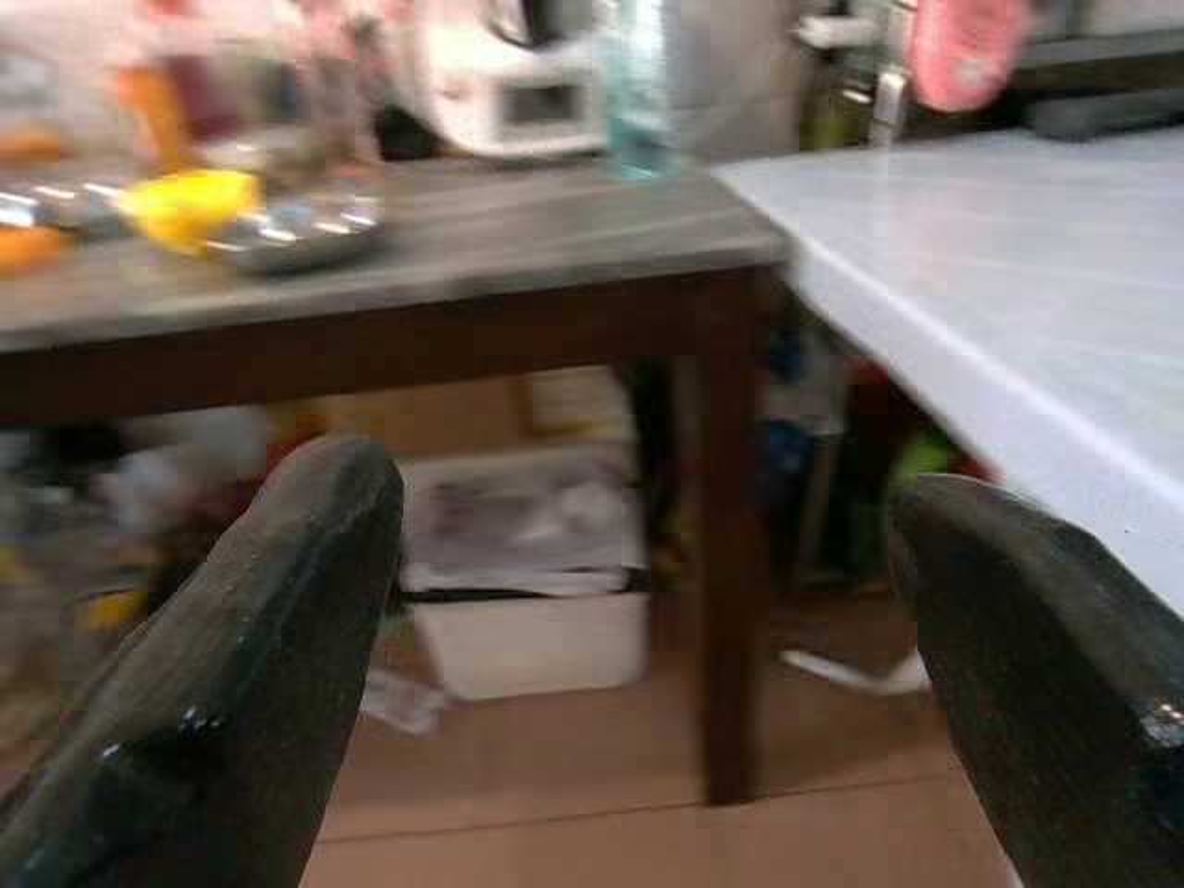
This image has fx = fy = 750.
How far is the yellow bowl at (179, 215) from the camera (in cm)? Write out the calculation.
Physical span: about 10.6 cm
Endpoints: (136, 226), (260, 196)
Apparent span = sqrt((260 - 136)^2 + (226 - 196)^2) = 128 px
Distance from the camera = focal length * physical span / apparent span = 750 * 10.6 / 128 = 62.1 cm
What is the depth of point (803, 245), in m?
0.53
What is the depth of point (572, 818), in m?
0.91
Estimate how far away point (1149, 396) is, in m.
0.26
